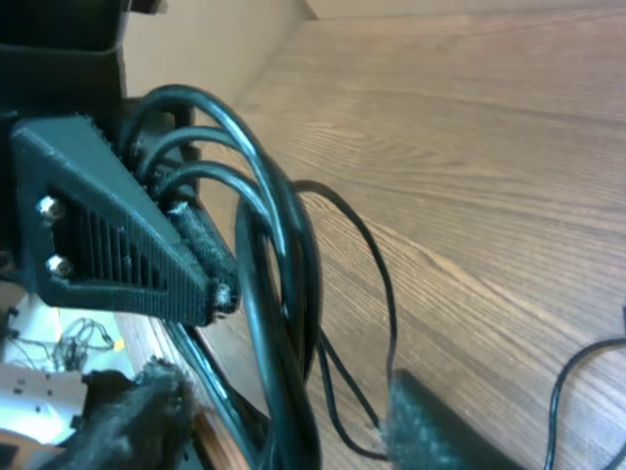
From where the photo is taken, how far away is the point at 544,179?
18.07 inches

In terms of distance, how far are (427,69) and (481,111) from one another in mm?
155

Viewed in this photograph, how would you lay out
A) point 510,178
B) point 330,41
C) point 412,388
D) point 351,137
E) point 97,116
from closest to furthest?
1. point 412,388
2. point 97,116
3. point 510,178
4. point 351,137
5. point 330,41

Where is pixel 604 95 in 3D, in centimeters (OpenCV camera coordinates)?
(31.6, -15.1, 46.8)

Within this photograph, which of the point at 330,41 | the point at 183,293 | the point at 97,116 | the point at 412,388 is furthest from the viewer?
the point at 330,41

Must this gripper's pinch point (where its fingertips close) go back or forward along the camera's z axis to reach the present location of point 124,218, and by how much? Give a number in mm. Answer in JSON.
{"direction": "forward", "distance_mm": 20}

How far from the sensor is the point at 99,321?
104.10 inches

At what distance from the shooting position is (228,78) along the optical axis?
1010mm

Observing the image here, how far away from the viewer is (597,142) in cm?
44.5

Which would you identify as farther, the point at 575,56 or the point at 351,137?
the point at 351,137

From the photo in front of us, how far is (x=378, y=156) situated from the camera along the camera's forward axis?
632 mm

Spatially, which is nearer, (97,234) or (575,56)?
(97,234)

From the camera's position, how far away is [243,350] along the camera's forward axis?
0.589 metres

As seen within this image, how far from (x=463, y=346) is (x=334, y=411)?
155mm

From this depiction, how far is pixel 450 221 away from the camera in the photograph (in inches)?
19.70

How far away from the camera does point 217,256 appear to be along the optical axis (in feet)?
0.379

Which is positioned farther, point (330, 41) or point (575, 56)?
point (330, 41)

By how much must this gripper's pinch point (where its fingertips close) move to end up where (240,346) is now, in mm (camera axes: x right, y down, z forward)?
(-98, 124, 501)

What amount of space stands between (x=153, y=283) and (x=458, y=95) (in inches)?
22.74

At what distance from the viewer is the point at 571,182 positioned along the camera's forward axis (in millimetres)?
440

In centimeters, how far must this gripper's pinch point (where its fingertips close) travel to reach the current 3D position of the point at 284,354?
0.9

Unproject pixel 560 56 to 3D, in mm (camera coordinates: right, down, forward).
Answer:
(305, -220, 531)

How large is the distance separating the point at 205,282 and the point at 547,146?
1.572 feet

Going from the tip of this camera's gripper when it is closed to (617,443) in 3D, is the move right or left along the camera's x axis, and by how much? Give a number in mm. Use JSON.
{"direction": "right", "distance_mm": 228}

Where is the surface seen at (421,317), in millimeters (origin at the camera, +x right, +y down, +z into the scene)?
(116, 89, 459)

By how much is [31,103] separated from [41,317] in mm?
3726

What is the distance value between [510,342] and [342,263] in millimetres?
231
